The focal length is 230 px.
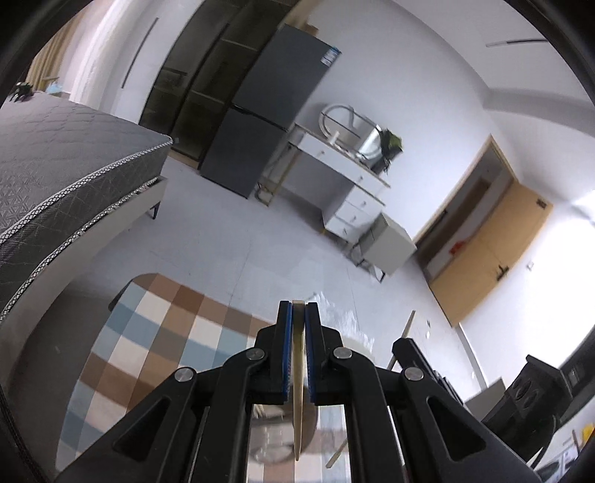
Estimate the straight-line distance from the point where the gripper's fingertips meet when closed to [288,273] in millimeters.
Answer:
1286

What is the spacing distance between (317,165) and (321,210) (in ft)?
1.543

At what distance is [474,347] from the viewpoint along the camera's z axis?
202.2cm

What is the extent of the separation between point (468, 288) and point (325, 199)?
219.4 centimetres

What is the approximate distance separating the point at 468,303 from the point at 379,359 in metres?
1.975

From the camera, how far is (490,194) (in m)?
2.524

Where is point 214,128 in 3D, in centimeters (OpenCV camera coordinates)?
(-65.4, -99.0, 154.0)

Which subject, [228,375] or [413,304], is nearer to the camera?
[228,375]

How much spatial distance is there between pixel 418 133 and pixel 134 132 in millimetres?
2374

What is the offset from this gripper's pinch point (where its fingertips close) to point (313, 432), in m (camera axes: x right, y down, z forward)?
(0.024, 0.225, 0.129)

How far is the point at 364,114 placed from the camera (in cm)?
182.1

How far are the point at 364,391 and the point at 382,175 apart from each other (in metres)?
2.390

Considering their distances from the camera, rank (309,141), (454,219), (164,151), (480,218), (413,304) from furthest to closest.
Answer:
(454,219) → (480,218) → (413,304) → (309,141) → (164,151)

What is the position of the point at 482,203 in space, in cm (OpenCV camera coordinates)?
(291.7, -79.8, 267.3)

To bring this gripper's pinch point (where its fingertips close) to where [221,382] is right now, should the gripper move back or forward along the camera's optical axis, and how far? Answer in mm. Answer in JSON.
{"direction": "back", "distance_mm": 69}

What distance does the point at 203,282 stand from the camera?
3.257 feet

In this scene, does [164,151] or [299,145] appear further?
[299,145]

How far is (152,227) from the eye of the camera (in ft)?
3.373

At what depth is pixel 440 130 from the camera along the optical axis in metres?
1.824

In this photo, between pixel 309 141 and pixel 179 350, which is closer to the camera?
pixel 179 350

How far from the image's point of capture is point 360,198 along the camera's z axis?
1872 mm

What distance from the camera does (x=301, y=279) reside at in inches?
56.66

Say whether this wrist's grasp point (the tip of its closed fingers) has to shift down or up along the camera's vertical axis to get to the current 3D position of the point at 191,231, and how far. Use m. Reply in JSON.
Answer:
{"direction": "up", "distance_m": 0.161}

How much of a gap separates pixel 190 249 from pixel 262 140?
38.71 inches

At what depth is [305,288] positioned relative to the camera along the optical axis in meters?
1.399

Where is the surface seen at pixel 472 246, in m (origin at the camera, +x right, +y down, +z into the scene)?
(2.433, -0.100, 2.506)

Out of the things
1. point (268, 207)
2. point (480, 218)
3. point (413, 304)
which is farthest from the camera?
point (480, 218)
